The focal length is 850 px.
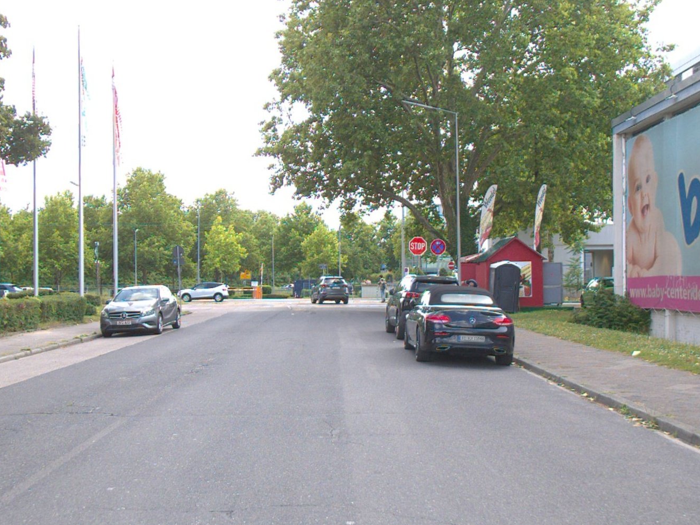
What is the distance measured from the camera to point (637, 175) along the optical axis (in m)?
31.5

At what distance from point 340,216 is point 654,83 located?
1842cm

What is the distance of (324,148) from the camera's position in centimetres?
4391

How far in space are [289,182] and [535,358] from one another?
31.5m

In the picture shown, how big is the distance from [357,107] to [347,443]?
32203 millimetres

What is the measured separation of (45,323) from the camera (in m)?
27.0

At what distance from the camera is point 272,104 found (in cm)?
4897

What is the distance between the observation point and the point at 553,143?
3749cm

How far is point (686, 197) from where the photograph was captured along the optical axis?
27.3m

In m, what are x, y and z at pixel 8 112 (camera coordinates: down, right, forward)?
(-5.30, -12.67, 31.05)

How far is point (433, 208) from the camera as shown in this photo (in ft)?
161

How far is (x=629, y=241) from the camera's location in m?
32.4

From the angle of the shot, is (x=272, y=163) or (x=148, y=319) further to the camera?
(x=272, y=163)

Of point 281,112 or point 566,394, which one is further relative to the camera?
point 281,112

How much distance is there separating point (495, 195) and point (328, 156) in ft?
29.0

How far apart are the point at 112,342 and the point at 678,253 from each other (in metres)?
17.9

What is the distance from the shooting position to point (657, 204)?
97.4 feet

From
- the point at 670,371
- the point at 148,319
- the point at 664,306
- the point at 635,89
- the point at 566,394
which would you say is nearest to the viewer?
the point at 566,394

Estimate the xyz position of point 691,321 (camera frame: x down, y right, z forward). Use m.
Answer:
(1.80, 10.83, 27.71)

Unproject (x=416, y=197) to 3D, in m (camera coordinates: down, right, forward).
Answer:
(-3.54, 3.78, 48.66)

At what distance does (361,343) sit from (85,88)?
2226 cm

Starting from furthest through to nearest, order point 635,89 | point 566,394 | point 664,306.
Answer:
point 635,89 > point 664,306 > point 566,394

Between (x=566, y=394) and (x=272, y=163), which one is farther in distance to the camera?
(x=272, y=163)
